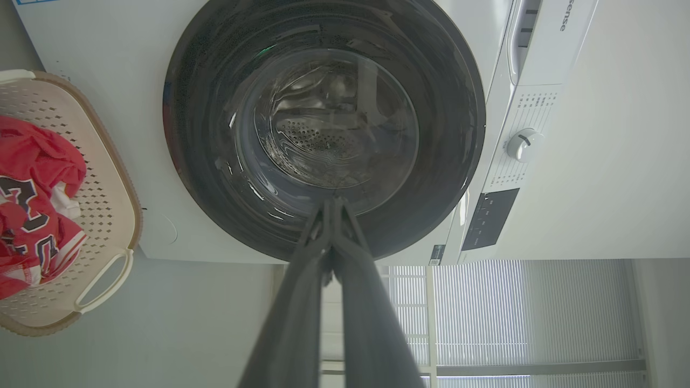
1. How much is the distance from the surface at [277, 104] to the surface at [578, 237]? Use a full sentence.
Taking depth into account, the surface at [277, 104] and the surface at [578, 237] are 749 mm apart.
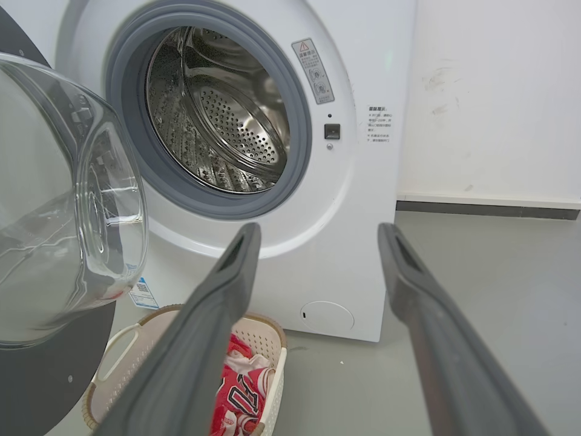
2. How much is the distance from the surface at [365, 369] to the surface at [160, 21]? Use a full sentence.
Taking depth into account, the surface at [365, 369] and the surface at [160, 21] are 705 mm apart.
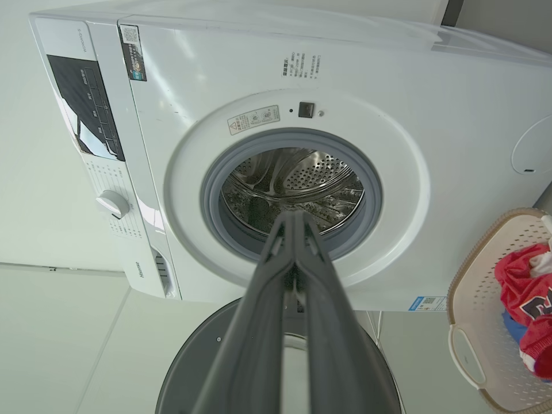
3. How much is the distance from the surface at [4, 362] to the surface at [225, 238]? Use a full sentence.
Taking depth into account, the surface at [4, 362] and the surface at [225, 238] are 1278 mm apart.
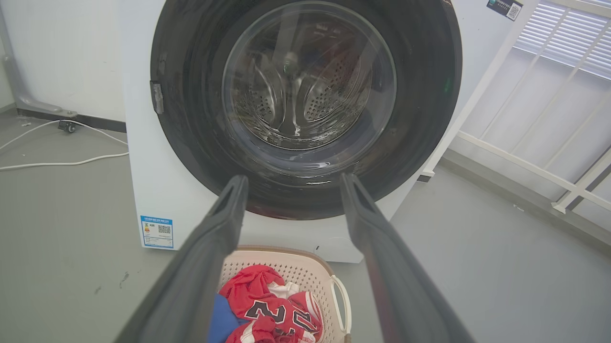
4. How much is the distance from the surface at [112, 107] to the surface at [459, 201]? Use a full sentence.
Taking depth into account, the surface at [112, 107] and the surface at [459, 201] are 1760 mm apart.
